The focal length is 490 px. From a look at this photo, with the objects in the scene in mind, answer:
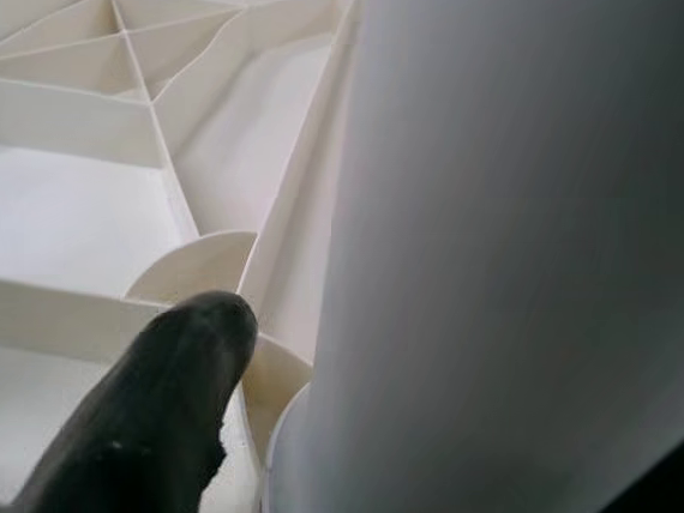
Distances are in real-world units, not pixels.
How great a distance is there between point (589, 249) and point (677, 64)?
17 mm

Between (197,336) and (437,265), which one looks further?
(197,336)

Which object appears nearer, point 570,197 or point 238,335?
point 570,197

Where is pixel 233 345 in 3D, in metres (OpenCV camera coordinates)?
(-0.018, 0.015, 0.081)

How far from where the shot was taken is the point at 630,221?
4.5 cm

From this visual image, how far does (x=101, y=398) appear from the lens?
6.0cm

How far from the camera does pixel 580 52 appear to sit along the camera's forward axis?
0.126ft

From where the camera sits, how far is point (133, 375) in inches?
2.46

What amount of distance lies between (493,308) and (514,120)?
0.019 meters

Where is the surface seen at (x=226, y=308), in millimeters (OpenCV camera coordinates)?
(-21, 9, 85)

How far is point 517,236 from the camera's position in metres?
0.046

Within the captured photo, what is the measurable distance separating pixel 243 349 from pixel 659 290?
6.2 cm

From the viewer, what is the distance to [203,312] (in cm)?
7.8

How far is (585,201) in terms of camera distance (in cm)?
4.4

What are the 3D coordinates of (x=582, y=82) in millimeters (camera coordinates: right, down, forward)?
(20, -14, 40)

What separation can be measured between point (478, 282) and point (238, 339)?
4.9 centimetres

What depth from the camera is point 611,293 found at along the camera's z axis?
0.048 meters

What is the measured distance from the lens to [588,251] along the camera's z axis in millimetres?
46
